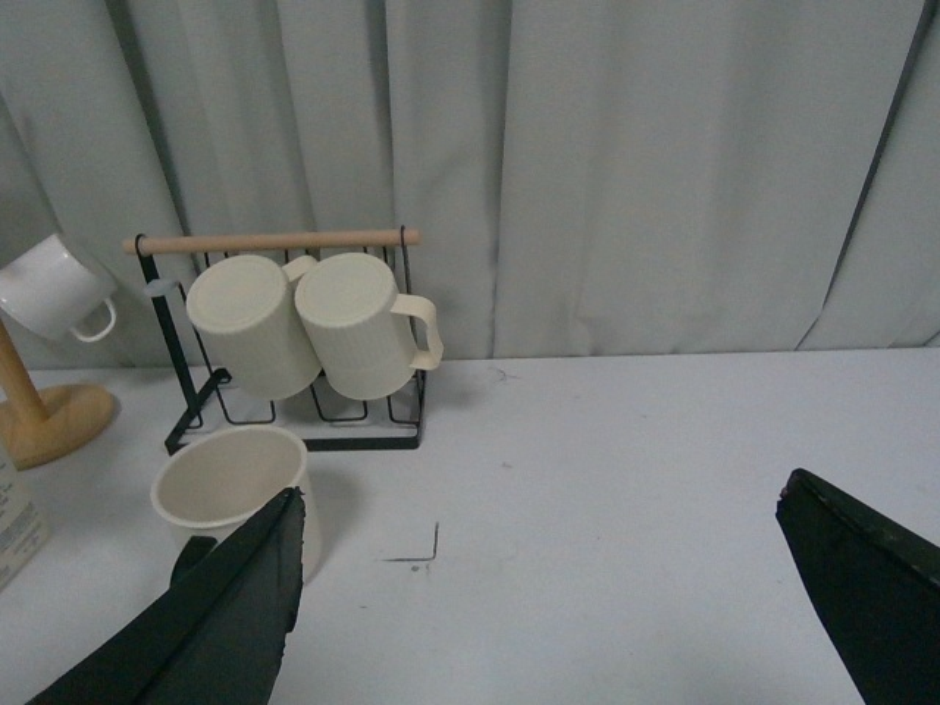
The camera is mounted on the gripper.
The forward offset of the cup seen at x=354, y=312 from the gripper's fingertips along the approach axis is 12 inches.
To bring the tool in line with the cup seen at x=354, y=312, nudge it left.
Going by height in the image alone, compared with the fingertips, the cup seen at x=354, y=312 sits higher.
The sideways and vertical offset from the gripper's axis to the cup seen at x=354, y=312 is 4 inches left and 4 inches down.
